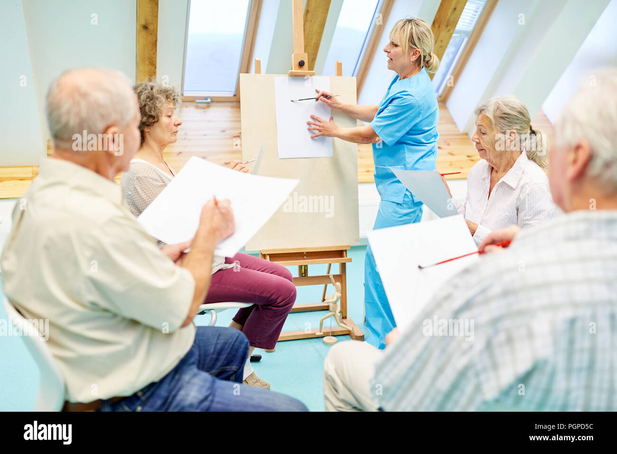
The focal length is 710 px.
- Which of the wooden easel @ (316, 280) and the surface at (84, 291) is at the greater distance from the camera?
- the wooden easel @ (316, 280)
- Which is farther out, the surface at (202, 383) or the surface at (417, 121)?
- the surface at (417, 121)
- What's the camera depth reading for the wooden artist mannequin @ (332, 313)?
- 3.33 m
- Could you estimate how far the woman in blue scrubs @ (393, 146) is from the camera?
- 3.28 m
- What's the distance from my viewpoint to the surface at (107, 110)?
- 1.91 m
